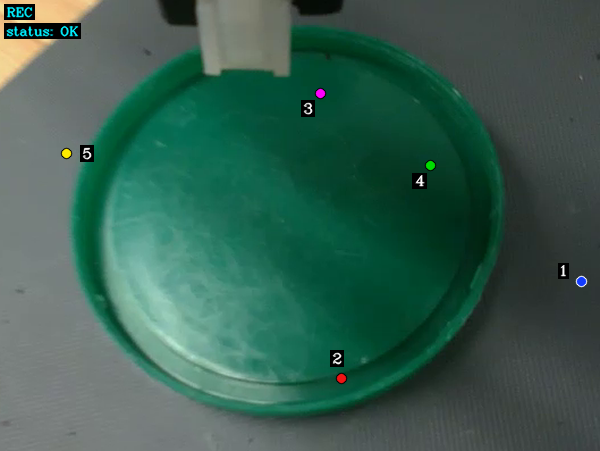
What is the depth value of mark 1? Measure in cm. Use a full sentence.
The camera's distance to mark 1 comes out to 13.9 cm.
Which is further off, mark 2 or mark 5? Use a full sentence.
Of mark 2 and mark 5, the one with the larger depth is mark 5.
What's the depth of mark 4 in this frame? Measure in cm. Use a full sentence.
The depth at mark 4 is 15.1 cm.
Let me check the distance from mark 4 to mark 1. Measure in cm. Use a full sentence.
A string stretched from mark 4 to mark 1 would measure 3.8 cm.
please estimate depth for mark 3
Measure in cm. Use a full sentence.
Along the camera's viewing axis, mark 3 is 16.1 cm out.
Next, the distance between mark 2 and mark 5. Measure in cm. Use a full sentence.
The distance from mark 2 to mark 5 is 8.4 cm.
